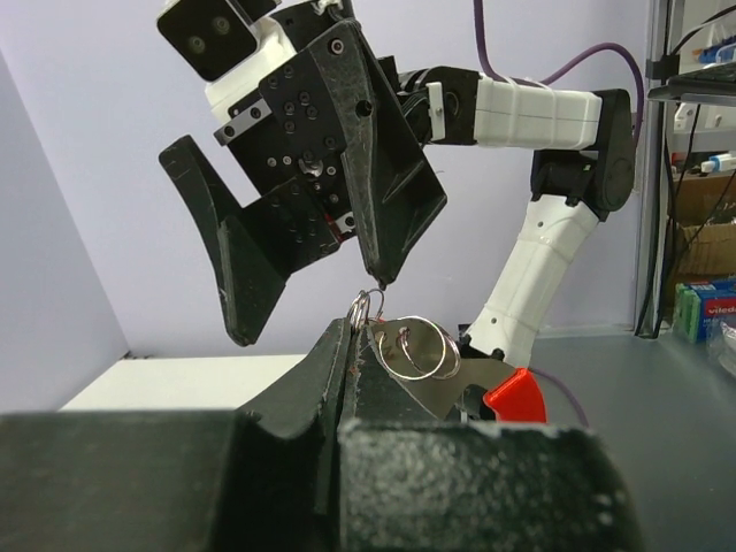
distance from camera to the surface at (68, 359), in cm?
~86.3 cm
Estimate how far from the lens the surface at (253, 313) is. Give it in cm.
~22.4 cm
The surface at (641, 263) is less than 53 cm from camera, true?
no
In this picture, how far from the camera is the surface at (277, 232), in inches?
~10.1 in
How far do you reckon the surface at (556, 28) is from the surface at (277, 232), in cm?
~57.1 cm
